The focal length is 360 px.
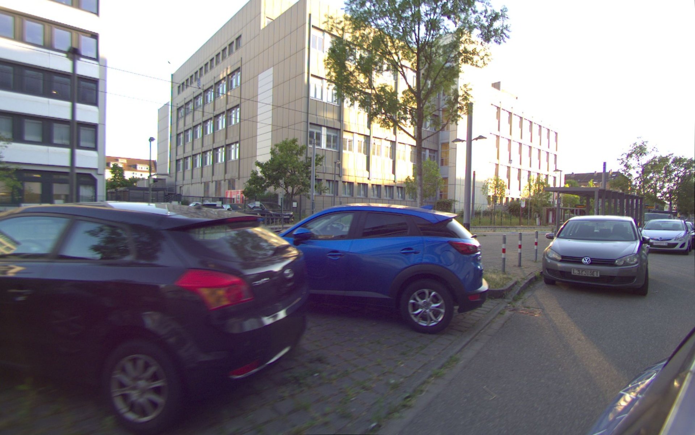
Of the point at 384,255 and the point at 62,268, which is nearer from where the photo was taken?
the point at 62,268

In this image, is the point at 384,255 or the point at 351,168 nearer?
the point at 384,255

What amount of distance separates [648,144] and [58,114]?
136 feet

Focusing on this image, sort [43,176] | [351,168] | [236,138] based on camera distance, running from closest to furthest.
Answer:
[43,176] → [351,168] → [236,138]

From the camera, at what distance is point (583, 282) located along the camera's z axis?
7.04 metres

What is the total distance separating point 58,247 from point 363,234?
10.3 feet

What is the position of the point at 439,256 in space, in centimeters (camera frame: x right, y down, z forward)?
(118, 50, 440)

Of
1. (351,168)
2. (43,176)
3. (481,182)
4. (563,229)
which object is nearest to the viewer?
(563,229)

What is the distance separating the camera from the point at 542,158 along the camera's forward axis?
72.1 metres

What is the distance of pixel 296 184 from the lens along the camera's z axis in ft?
106

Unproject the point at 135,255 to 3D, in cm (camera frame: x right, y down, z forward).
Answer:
(-142, 28, 247)

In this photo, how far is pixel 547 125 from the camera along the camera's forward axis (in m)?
74.0

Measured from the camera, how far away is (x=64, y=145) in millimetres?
25301

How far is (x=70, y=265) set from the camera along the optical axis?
99.8 inches

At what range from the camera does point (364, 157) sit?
40385 mm

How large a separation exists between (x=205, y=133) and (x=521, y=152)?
182 ft

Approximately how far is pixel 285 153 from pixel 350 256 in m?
28.1

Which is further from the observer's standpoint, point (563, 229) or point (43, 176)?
point (43, 176)

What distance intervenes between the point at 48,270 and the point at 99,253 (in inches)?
13.7

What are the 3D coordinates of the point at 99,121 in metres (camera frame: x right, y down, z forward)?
(-17.88, -6.48, 26.37)

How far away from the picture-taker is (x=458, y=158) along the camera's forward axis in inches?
1864

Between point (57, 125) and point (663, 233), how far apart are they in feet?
117

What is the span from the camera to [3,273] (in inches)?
104
